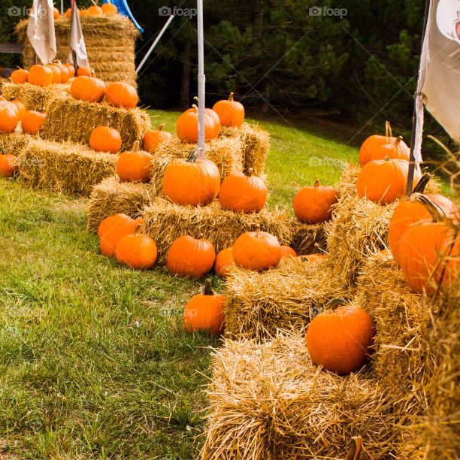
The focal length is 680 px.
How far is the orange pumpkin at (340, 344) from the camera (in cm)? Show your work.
Edge pixels: (342, 305), (342, 374)
Physical span: about 28.3 cm
Apparent span = 374 - 305 = 69 px
Distance from the camera = focal length * physical span / apparent span = 680 * 28.3 / 69 = 278.9 cm
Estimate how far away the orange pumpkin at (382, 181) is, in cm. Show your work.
Edge pixels: (356, 181), (407, 181)
Physical span: about 25.2 cm
Apparent span = 407 - 356 = 51 px
Distance from the camera = focal length * physical span / apparent span = 680 * 25.2 / 51 = 336.0 cm
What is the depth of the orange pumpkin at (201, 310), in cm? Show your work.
Edge pixels: (209, 279), (209, 334)
Physical span: about 32.6 cm
Apparent span = 334 - 279 = 55 px
Distance from the camera = focal length * physical span / apparent span = 680 * 32.6 / 55 = 403.1 cm
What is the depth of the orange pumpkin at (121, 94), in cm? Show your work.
Edge pixels: (104, 96), (138, 96)
Physical span: about 38.3 cm
Apparent span = 138 - 104 = 34 px
Distance from the camera = focal length * physical span / apparent span = 680 * 38.3 / 34 = 766.0 cm
